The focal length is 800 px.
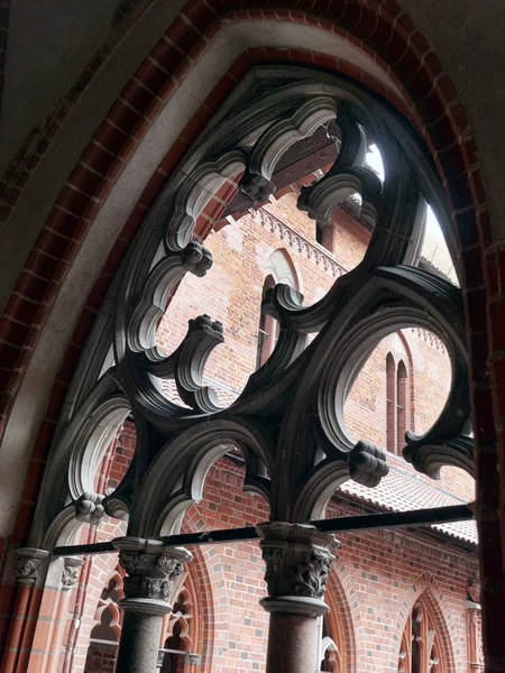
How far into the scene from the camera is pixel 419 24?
9.12ft

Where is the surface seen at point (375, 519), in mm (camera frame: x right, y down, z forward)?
(437, 653, 2840)

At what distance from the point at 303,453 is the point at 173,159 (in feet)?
6.61

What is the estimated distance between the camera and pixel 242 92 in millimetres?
4324

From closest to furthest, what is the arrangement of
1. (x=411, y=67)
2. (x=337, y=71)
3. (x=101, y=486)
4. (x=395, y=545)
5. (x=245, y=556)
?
(x=411, y=67) < (x=337, y=71) < (x=101, y=486) < (x=245, y=556) < (x=395, y=545)

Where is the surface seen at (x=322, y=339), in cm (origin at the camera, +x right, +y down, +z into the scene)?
(29, 1, 327)

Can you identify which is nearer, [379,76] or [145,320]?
[379,76]

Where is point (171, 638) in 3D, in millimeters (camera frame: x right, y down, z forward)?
(-818, 3042, 8031)

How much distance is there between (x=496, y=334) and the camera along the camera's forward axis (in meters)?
2.19

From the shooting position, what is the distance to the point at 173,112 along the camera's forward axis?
4238 mm

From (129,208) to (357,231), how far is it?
33.2 feet

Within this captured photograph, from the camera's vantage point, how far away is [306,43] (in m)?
3.78

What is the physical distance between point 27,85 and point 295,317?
7.13 ft

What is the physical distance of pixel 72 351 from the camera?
13.9ft

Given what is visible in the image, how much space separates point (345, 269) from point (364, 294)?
32.4 feet

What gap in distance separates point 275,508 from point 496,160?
58.7 inches

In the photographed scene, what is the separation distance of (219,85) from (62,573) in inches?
104

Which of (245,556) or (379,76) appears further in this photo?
(245,556)

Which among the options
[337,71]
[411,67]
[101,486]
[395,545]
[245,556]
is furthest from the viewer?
[395,545]

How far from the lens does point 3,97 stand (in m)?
4.48

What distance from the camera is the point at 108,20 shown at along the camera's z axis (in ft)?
13.9

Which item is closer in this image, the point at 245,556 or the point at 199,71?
the point at 199,71

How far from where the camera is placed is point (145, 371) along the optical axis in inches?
156
